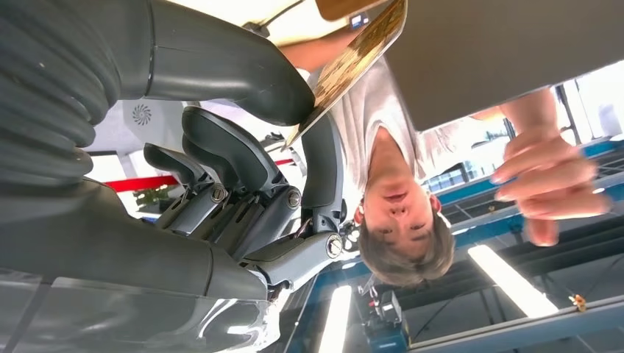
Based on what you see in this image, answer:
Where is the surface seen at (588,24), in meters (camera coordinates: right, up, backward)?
(0.261, 0.147, -0.296)

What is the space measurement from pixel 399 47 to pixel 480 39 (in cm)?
8.0

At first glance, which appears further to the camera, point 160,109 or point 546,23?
point 160,109

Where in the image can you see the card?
[352,63]

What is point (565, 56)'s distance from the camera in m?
0.30

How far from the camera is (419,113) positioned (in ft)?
1.06

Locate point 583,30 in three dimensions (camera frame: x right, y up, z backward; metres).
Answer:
(0.257, 0.142, -0.296)

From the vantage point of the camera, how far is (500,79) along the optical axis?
307 mm

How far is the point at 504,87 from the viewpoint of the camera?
305 mm

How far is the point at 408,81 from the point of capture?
1.078 ft

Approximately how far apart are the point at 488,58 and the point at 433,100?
0.217 feet

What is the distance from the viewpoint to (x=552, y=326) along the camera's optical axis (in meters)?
2.15

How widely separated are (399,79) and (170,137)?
132.7 cm

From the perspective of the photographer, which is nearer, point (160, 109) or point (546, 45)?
point (546, 45)

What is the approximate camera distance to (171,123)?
4.735ft

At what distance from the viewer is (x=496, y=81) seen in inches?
12.14

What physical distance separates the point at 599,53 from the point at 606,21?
3.2 cm
